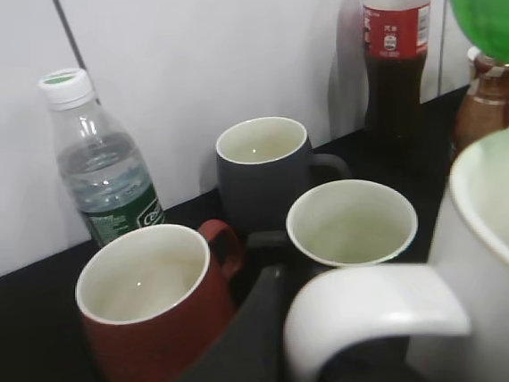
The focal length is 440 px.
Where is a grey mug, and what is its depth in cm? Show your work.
Position in the image: (263, 167)
Opposite edges: (223, 205), (308, 137)
Size in the image = √((308 - 223)² + (205 - 137)²) = 109 px
Real size ≈ 9.1 cm
Distance = focal length · real size / size in the image = 440 · 9.1 / 109 = 36.7 cm
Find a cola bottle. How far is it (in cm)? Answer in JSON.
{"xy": [392, 54], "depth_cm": 39.9}
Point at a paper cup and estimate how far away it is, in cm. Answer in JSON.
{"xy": [353, 220], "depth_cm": 30.7}
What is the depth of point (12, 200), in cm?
35.1
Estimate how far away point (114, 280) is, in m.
0.274
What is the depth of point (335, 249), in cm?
31.2
